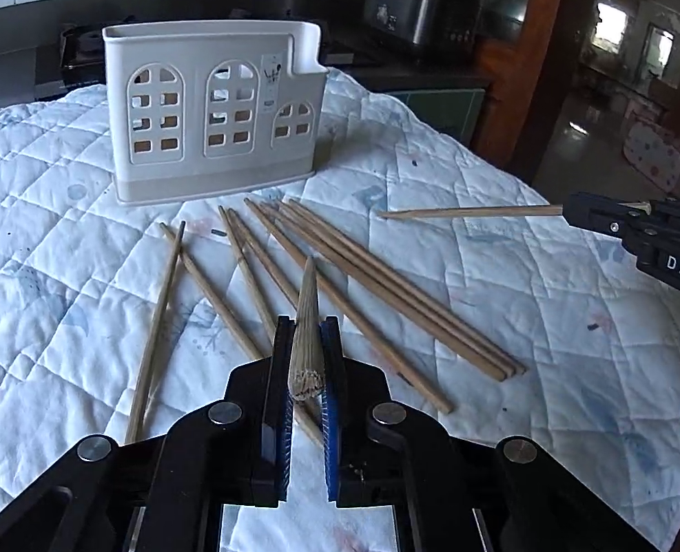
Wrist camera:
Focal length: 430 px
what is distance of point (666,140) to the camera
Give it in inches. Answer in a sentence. Along the camera's viewing axis, point (666,140) is 113.4 inches out.
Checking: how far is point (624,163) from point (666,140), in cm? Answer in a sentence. Measured in 3D, the distance from point (624,163) to point (666,140) is 50.4 centimeters.
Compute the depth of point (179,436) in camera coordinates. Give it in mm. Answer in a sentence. Point (179,436) appears at a camera distance of 71 millimeters.
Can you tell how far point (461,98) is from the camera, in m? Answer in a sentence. Point (461,98) lies at roughly 1.036 meters from the camera.
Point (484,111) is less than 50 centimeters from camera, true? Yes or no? No.
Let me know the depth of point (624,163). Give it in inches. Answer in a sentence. From where the picture was taken, point (624,163) is about 124.6 inches away.
